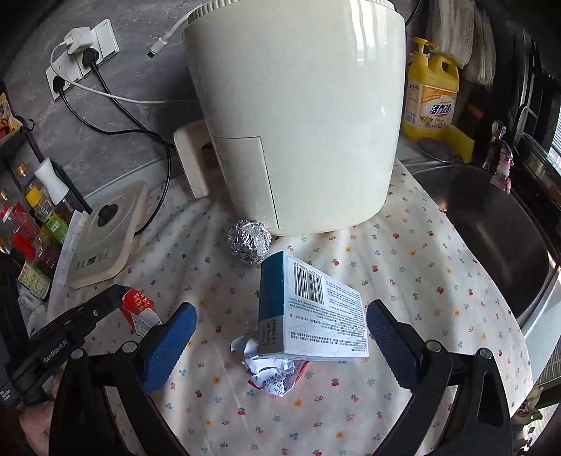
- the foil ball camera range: 21.5 centimeters
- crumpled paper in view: yep
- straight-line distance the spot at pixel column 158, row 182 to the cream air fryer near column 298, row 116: 36.1 centimeters
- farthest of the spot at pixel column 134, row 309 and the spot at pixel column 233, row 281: the spot at pixel column 233, row 281
